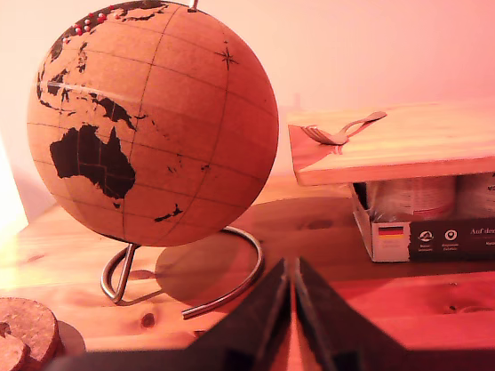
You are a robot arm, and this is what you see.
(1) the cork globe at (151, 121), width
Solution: Roughly 22.5 centimeters.
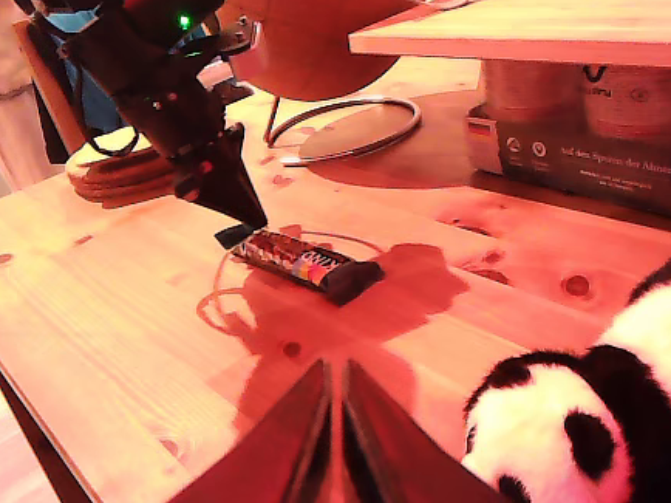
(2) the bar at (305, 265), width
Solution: Roughly 3.4 centimeters.
